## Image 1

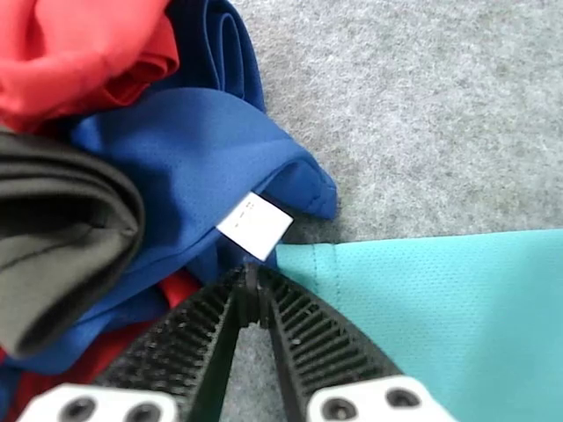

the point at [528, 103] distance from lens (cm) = 15.7
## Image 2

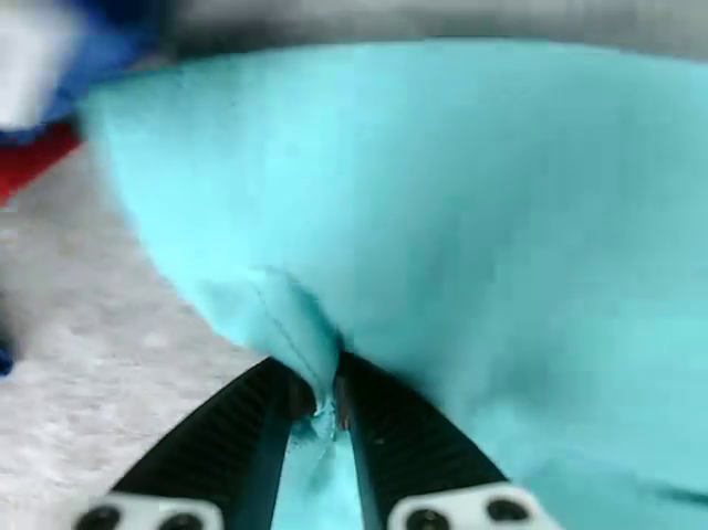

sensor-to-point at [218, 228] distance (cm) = 9.8
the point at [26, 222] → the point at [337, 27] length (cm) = 7.4
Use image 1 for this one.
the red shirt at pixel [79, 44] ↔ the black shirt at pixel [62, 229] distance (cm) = 4.1
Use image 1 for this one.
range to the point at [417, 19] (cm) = 18.0
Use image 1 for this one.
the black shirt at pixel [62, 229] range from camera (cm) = 9.2
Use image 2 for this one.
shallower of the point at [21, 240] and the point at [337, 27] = point at [337, 27]
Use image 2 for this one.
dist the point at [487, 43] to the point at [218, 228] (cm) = 5.7
